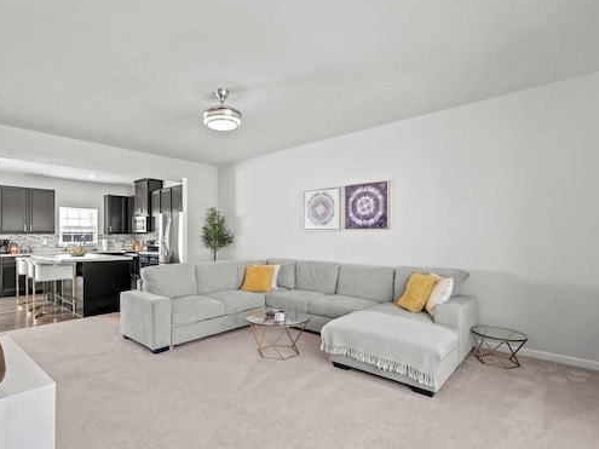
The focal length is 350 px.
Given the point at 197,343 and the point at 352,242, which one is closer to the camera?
the point at 197,343

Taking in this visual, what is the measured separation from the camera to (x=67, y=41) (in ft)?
7.69

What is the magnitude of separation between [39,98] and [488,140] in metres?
4.46

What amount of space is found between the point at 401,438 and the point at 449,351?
0.99 metres

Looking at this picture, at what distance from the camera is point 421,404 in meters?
2.56

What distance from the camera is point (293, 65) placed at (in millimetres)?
2880

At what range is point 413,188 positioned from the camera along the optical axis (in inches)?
170

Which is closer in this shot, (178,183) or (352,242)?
(352,242)

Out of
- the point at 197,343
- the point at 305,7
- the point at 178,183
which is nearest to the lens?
the point at 305,7

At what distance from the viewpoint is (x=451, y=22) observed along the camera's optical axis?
2422mm

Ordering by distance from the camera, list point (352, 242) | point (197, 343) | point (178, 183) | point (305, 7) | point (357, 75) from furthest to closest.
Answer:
point (178, 183) → point (352, 242) → point (197, 343) → point (357, 75) → point (305, 7)

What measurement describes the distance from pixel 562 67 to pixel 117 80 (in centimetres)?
374

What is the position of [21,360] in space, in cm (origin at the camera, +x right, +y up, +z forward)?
(-162, -79, 190)

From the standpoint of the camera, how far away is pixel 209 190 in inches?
256

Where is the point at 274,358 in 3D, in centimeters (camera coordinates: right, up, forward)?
(-25, -128, 334)

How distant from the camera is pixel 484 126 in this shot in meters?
3.84

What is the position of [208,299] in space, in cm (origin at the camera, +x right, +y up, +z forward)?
(-108, -88, 405)

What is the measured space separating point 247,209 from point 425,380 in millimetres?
4127

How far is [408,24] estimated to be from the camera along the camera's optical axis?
7.92 ft

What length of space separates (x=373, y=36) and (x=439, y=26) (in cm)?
42

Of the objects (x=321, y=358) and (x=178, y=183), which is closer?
(x=321, y=358)

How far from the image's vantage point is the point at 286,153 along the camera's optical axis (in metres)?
5.59

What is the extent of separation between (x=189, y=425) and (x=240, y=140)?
3762 millimetres
